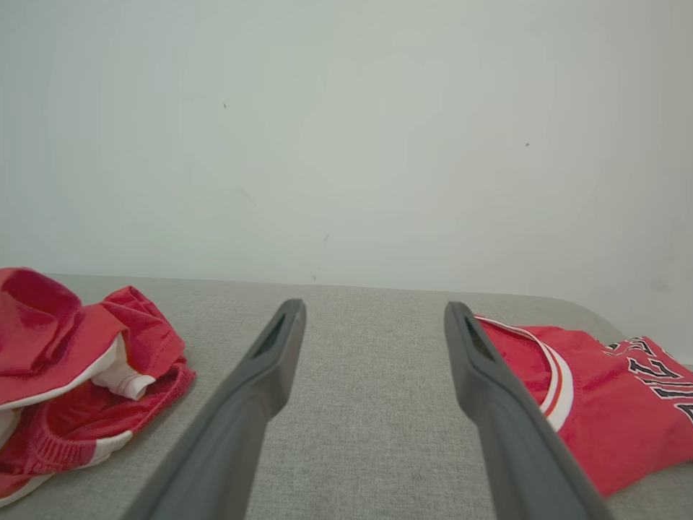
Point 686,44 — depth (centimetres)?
51.8 centimetres

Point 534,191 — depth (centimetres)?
63.3 centimetres

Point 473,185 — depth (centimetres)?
64.4 centimetres

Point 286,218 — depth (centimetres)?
71.1 centimetres

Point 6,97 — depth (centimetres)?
70.0 centimetres

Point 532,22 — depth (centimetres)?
54.3 centimetres

